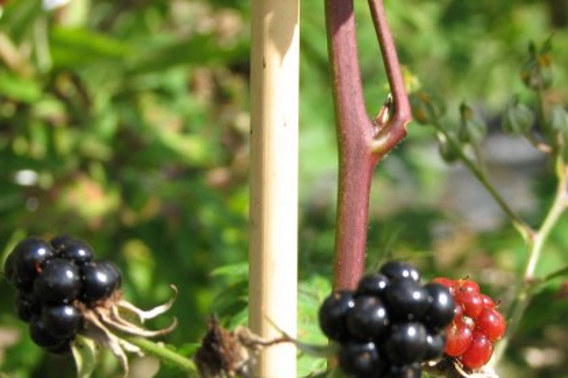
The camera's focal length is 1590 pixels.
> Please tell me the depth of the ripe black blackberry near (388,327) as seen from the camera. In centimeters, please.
24.2 centimeters from the camera.
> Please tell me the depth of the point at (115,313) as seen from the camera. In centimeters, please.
26.2 centimeters from the camera.
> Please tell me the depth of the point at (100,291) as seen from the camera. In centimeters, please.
26.0 centimeters from the camera.
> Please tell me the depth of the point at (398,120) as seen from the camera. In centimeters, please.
29.7 centimeters from the camera.
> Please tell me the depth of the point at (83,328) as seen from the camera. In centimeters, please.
26.3 centimeters from the camera.
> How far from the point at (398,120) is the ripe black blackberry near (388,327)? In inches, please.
Roughly 2.6 inches.
